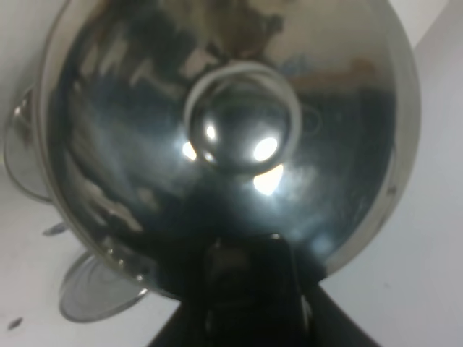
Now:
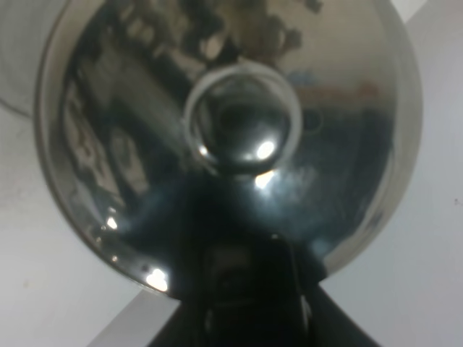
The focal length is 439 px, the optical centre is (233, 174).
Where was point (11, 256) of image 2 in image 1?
out of view
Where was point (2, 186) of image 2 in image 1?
out of view
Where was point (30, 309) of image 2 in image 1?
out of view
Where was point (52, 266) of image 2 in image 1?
out of view
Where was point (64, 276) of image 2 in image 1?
out of view
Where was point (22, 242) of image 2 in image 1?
out of view
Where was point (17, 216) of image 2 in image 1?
out of view
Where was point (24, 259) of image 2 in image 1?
out of view
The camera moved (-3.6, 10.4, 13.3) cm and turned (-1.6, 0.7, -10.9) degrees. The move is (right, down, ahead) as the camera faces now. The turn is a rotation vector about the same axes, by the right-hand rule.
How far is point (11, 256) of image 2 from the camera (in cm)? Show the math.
Match in image 1: out of view, so can't triangulate
Depth by eye ~ 30.3 cm
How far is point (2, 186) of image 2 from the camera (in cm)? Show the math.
Match in image 1: out of view, so can't triangulate
Depth by eye ~ 24.9 cm
